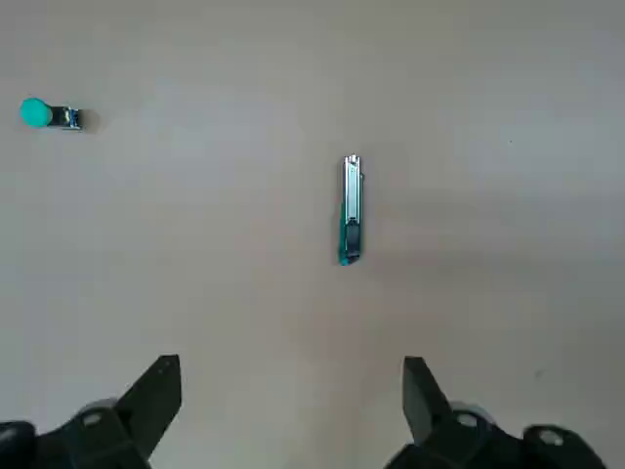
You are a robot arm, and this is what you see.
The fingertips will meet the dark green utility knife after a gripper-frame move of 2 in to the right, 0 in up and 17 in forward.
